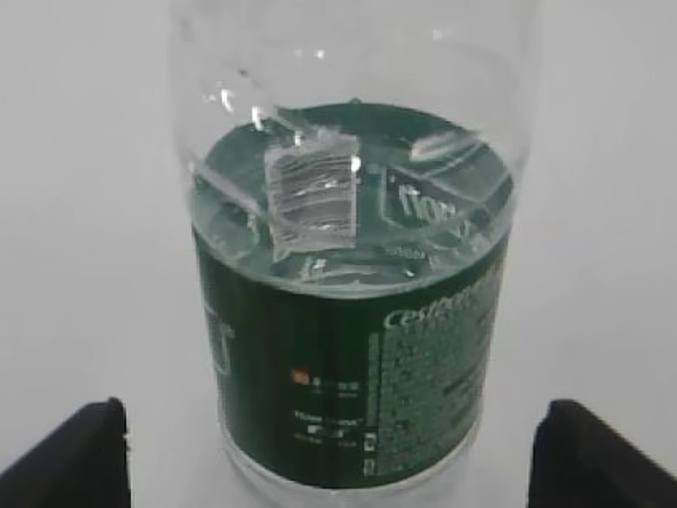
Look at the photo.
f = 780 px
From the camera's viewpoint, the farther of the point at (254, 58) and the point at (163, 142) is the point at (254, 58).
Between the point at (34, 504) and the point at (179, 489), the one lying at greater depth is the point at (179, 489).
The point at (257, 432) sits 15 centimetres from the camera.
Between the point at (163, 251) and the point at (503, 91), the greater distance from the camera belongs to the point at (503, 91).
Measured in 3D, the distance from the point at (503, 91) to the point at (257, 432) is 21 centimetres.
